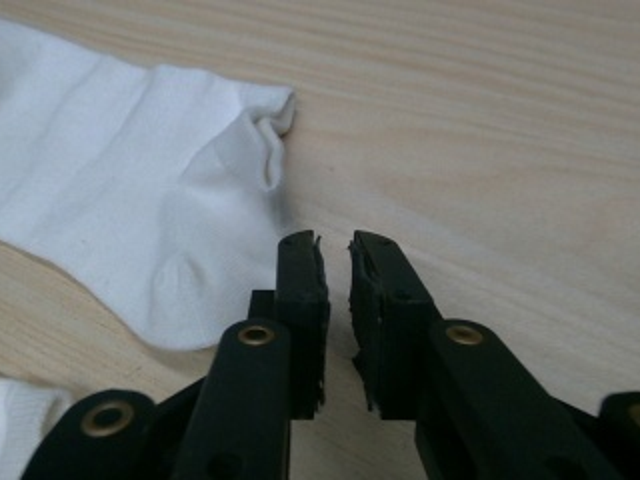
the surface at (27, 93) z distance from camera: 164 mm
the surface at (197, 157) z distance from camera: 127 mm
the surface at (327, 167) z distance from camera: 140 mm
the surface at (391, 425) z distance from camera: 106 mm
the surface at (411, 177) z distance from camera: 137 mm
